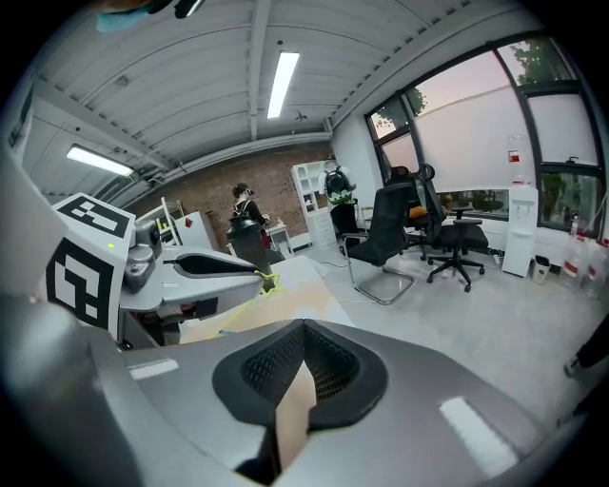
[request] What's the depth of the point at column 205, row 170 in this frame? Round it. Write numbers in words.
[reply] two hundred sixty-four centimetres
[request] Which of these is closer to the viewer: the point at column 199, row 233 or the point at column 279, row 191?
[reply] the point at column 199, row 233
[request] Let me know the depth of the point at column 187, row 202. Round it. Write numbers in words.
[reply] two hundred sixty-seven centimetres
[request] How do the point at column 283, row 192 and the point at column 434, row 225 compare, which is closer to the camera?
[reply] the point at column 434, row 225
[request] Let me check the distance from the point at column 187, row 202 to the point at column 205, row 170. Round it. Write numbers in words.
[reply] eighty centimetres
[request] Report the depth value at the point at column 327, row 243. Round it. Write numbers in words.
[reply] three hundred eight centimetres
